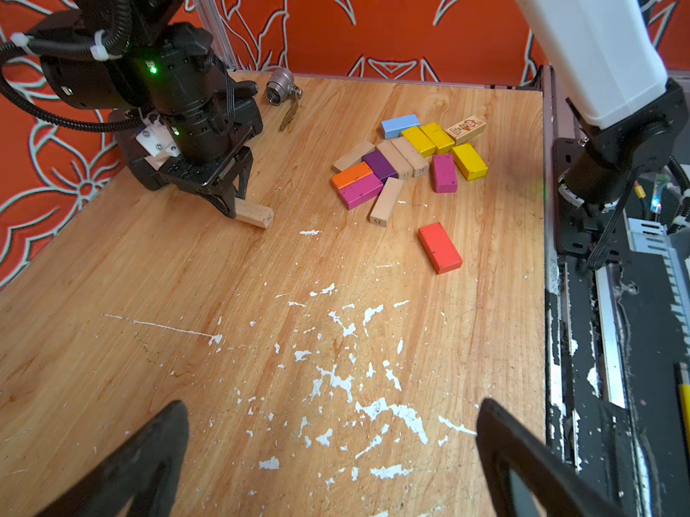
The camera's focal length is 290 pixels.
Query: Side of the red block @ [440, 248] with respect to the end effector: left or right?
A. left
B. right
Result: B
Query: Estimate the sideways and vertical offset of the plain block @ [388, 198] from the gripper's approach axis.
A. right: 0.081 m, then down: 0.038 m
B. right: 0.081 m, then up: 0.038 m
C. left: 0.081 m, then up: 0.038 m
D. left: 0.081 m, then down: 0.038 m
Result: A
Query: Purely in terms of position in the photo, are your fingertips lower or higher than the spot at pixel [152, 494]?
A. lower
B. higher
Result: B
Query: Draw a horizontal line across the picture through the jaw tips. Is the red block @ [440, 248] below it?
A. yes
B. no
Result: B
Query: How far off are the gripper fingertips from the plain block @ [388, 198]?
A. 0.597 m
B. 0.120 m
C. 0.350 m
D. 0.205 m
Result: C
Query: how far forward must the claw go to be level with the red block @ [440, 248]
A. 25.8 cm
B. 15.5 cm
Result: A
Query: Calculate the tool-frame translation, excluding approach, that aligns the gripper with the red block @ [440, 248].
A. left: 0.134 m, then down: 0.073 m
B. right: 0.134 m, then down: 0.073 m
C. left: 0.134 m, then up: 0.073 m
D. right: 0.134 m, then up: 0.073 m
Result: B
